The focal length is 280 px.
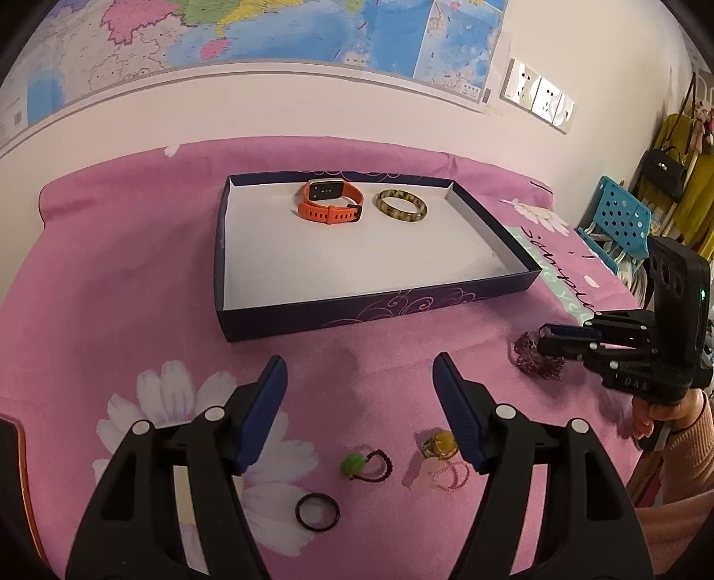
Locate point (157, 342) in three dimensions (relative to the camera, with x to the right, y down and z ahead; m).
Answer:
(-0.136, 0.037, 0.146)

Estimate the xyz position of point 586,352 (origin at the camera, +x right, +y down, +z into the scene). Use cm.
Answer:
(17.6, 5.0, 15.4)

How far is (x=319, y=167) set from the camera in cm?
35.6

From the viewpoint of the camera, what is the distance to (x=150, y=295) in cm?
16.9

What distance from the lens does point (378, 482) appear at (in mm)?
121

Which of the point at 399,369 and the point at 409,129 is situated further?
the point at 409,129

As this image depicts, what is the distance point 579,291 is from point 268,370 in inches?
15.66

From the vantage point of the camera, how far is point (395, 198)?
33.6cm

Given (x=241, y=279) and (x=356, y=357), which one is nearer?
(x=356, y=357)

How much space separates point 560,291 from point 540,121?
396mm

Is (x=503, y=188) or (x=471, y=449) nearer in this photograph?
(x=471, y=449)

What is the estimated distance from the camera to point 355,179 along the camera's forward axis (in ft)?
1.014

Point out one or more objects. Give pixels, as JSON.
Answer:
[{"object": "pink flowered cloth", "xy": [111, 267]}]

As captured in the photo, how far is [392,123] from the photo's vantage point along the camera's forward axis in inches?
14.22

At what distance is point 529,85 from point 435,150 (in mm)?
252

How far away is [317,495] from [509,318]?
0.214 m

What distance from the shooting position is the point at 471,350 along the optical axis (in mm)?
197

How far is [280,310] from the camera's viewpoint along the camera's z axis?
0.507 feet
